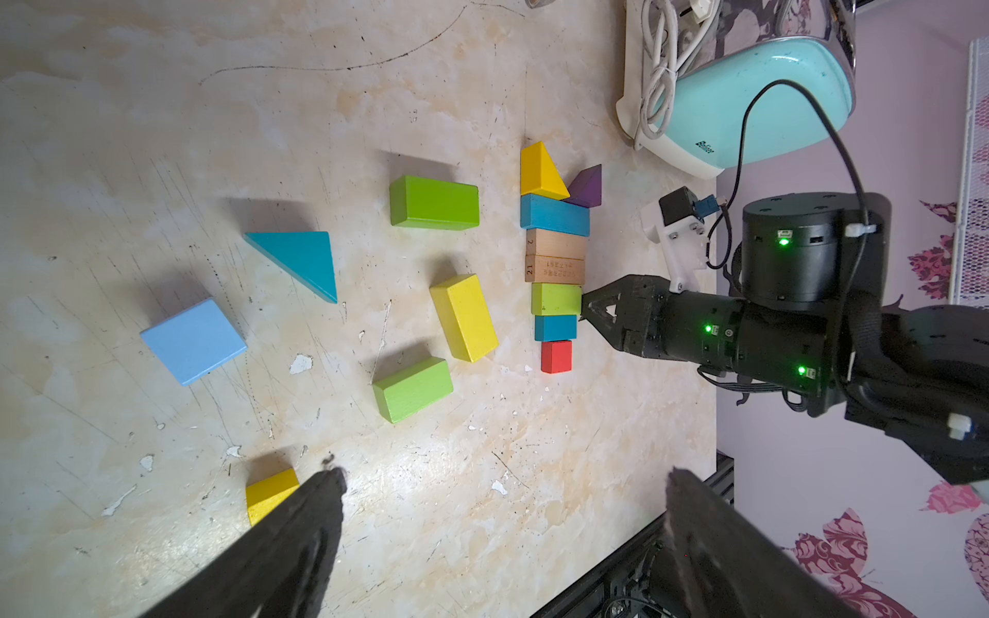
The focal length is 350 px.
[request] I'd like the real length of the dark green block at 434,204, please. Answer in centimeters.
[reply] Approx. 6.5 centimetres
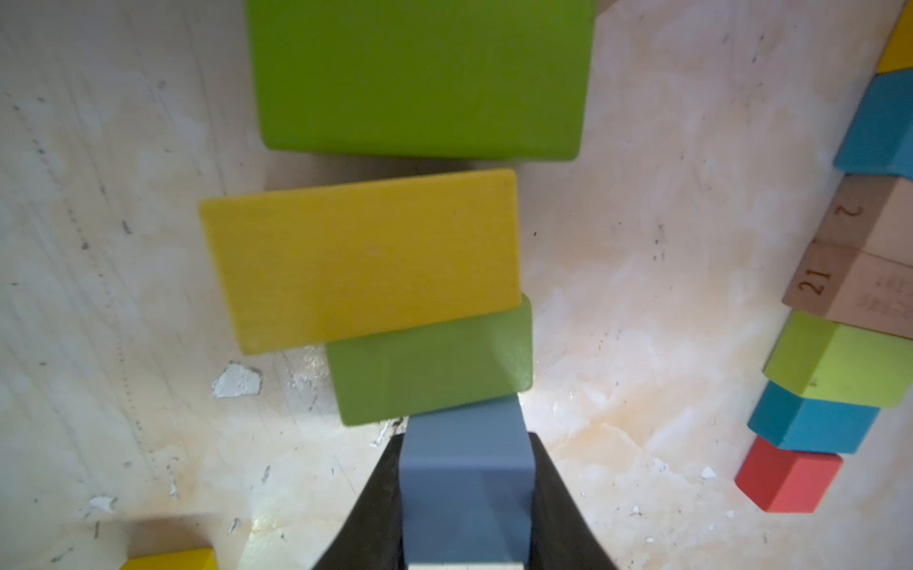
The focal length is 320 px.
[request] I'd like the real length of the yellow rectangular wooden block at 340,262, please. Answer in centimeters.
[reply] Approx. 5.9 centimetres
